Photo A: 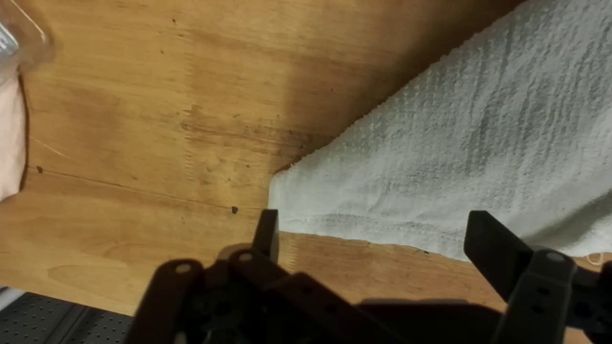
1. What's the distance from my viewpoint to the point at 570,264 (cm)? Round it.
Roughly 11 centimeters
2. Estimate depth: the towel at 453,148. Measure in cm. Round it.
Roughly 20 centimeters
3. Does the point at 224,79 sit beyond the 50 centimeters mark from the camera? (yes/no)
No
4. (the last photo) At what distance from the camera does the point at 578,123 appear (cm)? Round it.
Roughly 18 centimeters
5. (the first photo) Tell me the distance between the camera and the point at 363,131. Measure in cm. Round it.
Roughly 20 centimeters
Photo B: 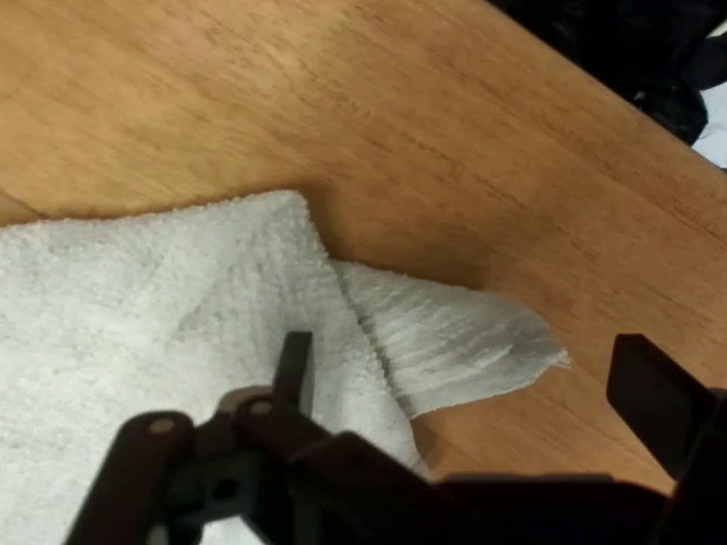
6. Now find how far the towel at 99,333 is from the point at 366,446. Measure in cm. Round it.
Roughly 14 centimeters
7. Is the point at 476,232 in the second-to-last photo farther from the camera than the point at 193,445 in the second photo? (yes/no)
Yes
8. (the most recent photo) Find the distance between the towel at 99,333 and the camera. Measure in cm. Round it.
Roughly 20 centimeters
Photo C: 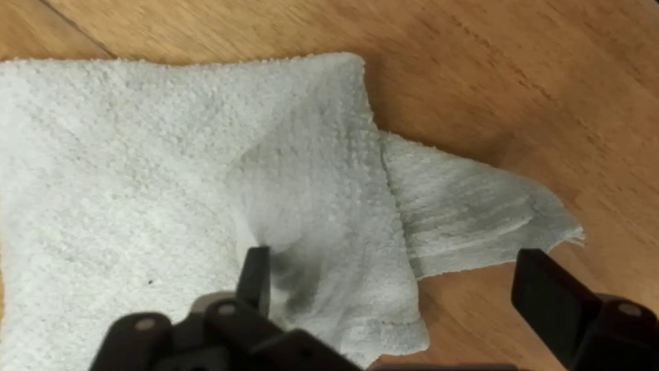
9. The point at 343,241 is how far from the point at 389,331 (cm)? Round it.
Roughly 5 centimeters
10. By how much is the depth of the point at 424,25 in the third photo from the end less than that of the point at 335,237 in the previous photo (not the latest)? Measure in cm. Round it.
3 centimeters
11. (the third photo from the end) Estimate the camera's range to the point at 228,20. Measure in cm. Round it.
Roughly 19 centimeters
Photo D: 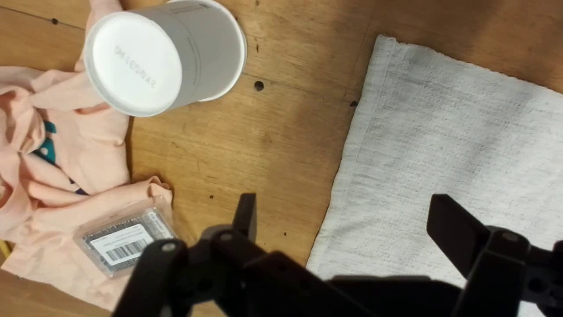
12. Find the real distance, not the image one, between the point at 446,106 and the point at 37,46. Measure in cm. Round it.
Roughly 39 centimeters
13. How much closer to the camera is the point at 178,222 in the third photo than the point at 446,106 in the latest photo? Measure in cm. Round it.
10 centimeters
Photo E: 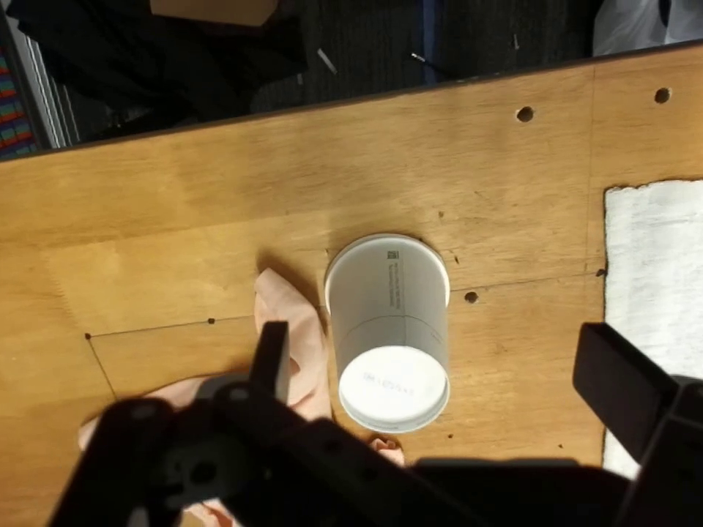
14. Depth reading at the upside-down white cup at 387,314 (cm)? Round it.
Roughly 30 centimeters
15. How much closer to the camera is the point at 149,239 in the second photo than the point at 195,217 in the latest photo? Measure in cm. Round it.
19 centimeters
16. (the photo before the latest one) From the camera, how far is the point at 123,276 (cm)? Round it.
Roughly 40 centimeters
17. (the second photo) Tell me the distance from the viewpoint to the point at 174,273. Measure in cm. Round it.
Roughly 19 centimeters
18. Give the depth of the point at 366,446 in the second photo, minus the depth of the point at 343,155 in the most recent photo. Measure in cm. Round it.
-26 centimeters
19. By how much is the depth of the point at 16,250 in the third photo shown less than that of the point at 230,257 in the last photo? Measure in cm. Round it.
21 centimeters
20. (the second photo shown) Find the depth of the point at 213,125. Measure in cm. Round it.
Roughly 19 centimeters
